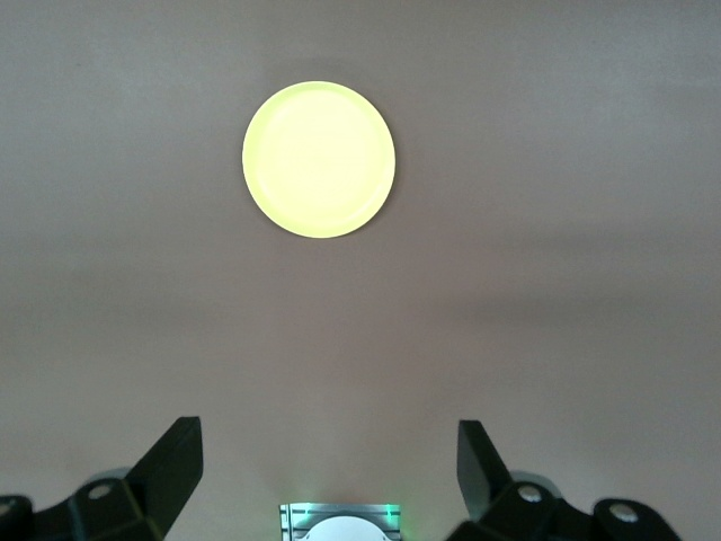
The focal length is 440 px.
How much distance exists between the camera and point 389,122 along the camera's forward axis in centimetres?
53.1

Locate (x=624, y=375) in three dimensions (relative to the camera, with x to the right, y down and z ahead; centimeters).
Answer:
(37.6, 14.9, 62.2)

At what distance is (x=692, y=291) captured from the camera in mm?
584

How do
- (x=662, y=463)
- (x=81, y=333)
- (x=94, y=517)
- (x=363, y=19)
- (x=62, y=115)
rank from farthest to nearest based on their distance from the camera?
(x=662, y=463) → (x=81, y=333) → (x=62, y=115) → (x=363, y=19) → (x=94, y=517)

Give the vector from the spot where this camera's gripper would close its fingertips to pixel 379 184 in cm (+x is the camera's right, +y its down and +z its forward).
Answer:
(3.0, -17.0, 38.2)

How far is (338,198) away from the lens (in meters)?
0.554

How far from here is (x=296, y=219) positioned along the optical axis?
557 millimetres

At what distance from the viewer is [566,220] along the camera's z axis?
1.839ft

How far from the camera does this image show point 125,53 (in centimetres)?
51.2

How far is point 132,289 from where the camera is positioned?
594mm

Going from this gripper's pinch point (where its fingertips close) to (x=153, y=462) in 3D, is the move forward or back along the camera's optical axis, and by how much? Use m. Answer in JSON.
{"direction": "back", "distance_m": 0.045}

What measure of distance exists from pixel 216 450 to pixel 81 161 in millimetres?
450

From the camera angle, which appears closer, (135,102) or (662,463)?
(135,102)

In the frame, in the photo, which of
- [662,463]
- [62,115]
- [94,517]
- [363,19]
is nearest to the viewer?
[94,517]

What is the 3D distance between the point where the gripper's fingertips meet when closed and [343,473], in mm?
573

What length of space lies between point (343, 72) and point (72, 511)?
20.07 inches

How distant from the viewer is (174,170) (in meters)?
0.550

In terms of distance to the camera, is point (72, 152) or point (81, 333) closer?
point (72, 152)

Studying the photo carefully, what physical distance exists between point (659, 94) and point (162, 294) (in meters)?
0.680

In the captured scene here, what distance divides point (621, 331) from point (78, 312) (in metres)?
0.759

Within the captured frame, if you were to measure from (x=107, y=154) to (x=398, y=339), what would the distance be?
1.470ft

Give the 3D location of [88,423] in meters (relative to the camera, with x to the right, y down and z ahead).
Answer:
(-0.418, 0.229, 0.656)

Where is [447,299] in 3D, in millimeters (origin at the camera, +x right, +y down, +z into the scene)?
(115, 37, 593)

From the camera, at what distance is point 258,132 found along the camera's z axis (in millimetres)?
522

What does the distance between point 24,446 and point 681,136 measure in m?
1.022

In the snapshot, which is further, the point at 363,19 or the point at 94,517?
the point at 363,19

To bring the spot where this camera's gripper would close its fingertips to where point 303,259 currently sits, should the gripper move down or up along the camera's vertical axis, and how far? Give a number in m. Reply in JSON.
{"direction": "up", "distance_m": 0.076}
